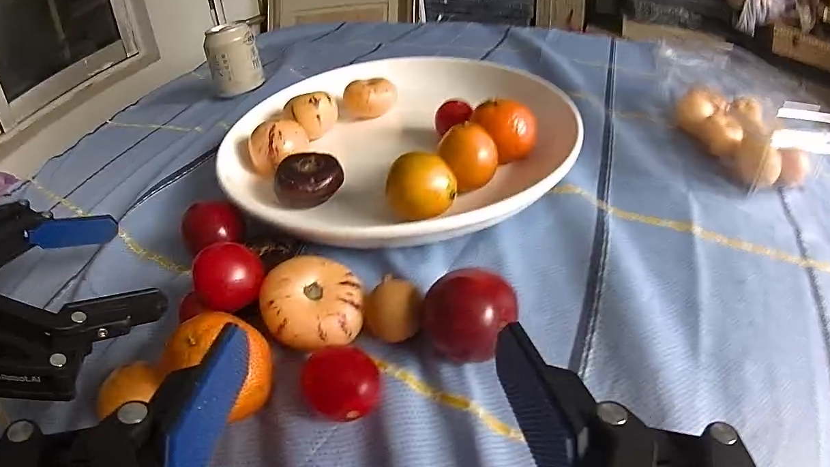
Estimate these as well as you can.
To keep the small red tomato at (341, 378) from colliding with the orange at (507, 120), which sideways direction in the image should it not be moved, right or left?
Right.
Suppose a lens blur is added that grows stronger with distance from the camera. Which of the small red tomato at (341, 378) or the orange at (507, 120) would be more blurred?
The orange.
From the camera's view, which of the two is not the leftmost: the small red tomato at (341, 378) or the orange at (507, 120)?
The orange.
